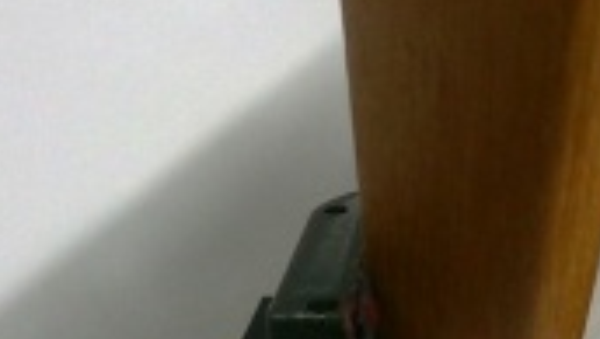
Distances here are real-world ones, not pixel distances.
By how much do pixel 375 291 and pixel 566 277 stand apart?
2.2 cm

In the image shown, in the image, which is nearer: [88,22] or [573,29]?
[573,29]

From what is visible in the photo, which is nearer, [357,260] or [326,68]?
[357,260]

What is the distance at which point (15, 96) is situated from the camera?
221mm

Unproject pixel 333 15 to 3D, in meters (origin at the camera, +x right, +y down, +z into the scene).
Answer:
(0.012, -0.051, 0.259)

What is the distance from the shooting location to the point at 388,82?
0.067 m

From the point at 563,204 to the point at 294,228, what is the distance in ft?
0.456

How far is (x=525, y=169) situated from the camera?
0.062m

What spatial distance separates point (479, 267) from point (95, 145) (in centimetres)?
15.8

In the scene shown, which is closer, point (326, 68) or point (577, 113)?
point (577, 113)

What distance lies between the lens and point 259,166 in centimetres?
21.2

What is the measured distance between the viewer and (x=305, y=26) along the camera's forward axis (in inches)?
9.98

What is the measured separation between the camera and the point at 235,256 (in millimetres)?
192

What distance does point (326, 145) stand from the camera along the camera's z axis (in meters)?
0.220

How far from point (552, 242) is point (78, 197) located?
0.154 metres

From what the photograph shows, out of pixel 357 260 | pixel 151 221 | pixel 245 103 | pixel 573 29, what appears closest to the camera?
pixel 573 29

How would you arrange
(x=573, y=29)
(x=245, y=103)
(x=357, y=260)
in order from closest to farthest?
(x=573, y=29) < (x=357, y=260) < (x=245, y=103)

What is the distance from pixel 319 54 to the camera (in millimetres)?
245

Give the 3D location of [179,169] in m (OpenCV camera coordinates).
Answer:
(-0.030, 0.000, 0.209)

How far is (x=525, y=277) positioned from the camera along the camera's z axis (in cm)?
6.9

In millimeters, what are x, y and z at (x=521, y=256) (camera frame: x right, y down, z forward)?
(21, 8, 67)

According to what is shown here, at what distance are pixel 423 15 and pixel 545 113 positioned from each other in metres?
0.013
